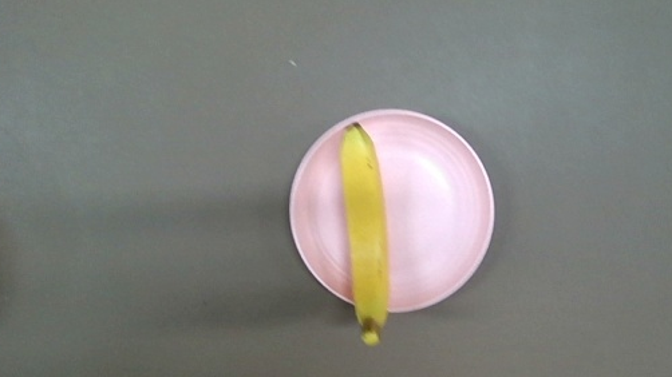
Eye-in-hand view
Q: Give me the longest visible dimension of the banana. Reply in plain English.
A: 20.4 cm, roughly.
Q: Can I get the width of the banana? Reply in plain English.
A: Probably around 3.5 cm.
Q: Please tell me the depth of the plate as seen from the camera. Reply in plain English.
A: I'd estimate 51.1 cm.
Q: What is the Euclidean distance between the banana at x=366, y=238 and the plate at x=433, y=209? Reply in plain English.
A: Best guess: 7.9 cm.
